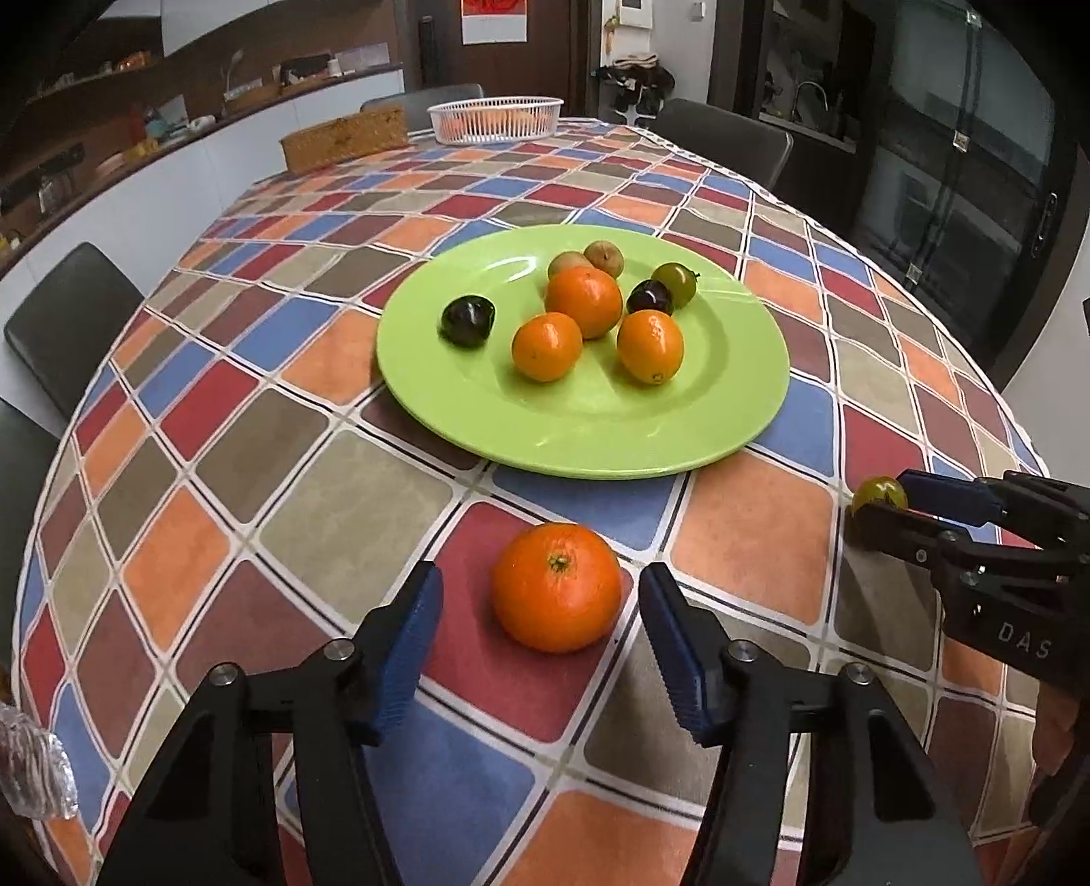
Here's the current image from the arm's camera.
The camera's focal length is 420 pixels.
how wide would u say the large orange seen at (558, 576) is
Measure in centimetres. The true width of the large orange seen at (558, 576) is 3.8 centimetres.
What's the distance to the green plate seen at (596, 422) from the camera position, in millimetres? The depth of the green plate seen at (596, 422) is 169 millimetres.
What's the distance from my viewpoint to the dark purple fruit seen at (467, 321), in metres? The camera sees the dark purple fruit seen at (467, 321) at a depth of 0.194 metres.
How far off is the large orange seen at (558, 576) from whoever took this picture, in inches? The large orange seen at (558, 576) appears at a camera distance of 4.4 inches.
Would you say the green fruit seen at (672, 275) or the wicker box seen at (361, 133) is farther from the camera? Depth comparison of the green fruit seen at (672, 275) and the wicker box seen at (361, 133): the farther is the wicker box.
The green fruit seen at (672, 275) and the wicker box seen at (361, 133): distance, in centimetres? In the real scene, the green fruit seen at (672, 275) and the wicker box seen at (361, 133) are separated by 75.5 centimetres, point to point.
